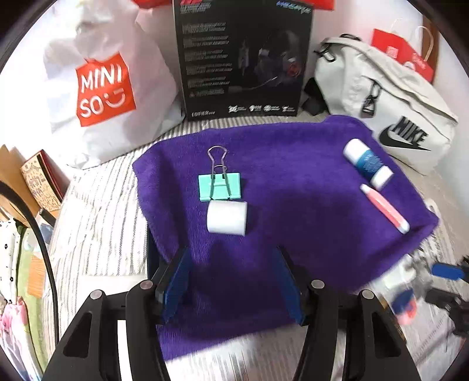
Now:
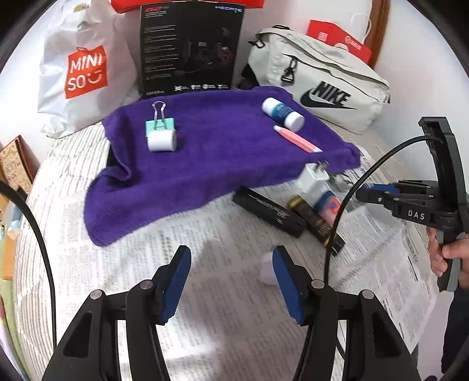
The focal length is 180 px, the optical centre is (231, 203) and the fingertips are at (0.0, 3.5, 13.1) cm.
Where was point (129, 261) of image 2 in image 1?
out of view
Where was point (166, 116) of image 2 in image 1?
[229, 170]
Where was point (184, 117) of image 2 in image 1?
[249, 164]
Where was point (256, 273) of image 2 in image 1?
out of view
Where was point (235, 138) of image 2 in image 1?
[321, 206]
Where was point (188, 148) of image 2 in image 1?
[262, 225]
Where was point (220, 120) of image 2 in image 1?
[298, 171]
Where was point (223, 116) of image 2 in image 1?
[300, 163]
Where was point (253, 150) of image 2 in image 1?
[344, 229]
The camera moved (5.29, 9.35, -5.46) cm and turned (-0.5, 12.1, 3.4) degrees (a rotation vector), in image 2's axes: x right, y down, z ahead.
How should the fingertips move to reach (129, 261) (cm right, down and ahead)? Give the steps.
Match in image 1: out of view, so can't triangulate
Estimated depth ≈ 13.7 cm
Right of the camera ≈ -9.2 cm
Down from the camera ≈ 5.2 cm
From the fingertips = (right, down, depth) - fingertips = (-9.2, 5.2, 13.7) - (0.0, 3.5, 13.1) = (-9.2, 1.7, 0.6) cm
Would closing now pinch that exact spot? no
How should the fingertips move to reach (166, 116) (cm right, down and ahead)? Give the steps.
Match in image 1: (229, 170)
Lens distortion: too large to triangulate
Estimated depth ≈ 26.5 cm
Right of the camera ≈ -11.0 cm
Down from the camera ≈ -14.8 cm
From the fingertips = (right, down, depth) - fingertips = (-11.0, -14.8, 26.5) - (0.0, 3.5, 13.1) = (-11.0, -18.3, 13.4) cm
Would closing now pinch that exact spot? no
